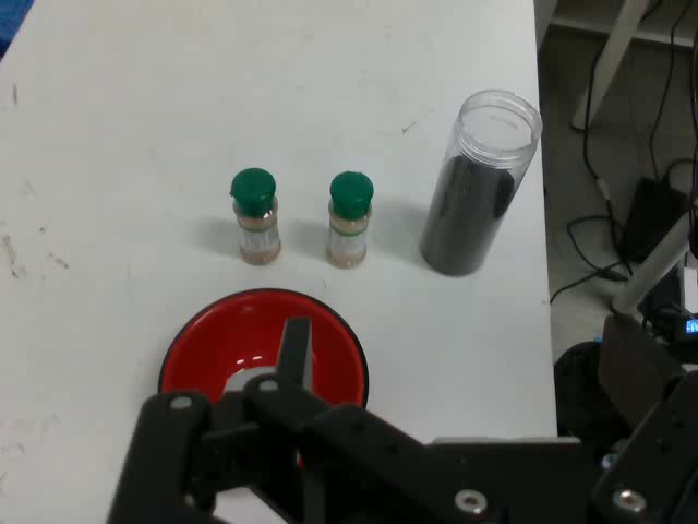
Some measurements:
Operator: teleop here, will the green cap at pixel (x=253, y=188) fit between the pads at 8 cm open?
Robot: Yes
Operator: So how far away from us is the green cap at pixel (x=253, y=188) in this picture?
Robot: Maybe 53.3 cm.
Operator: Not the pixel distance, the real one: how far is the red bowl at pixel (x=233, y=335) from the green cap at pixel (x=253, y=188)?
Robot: The distance is about 12.1 cm.
